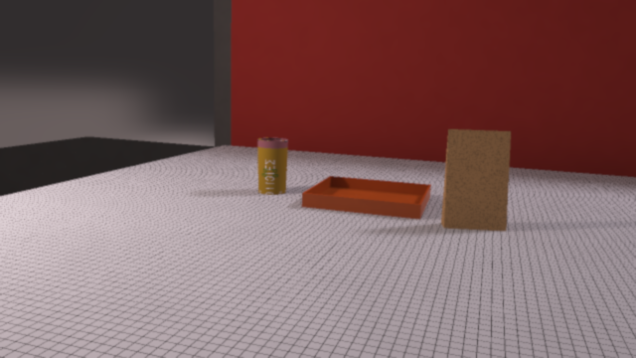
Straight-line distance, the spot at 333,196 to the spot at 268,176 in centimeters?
12.6
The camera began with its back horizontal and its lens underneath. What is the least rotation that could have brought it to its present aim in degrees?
79
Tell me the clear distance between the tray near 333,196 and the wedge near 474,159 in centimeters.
2.8
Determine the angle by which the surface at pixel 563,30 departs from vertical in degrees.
0
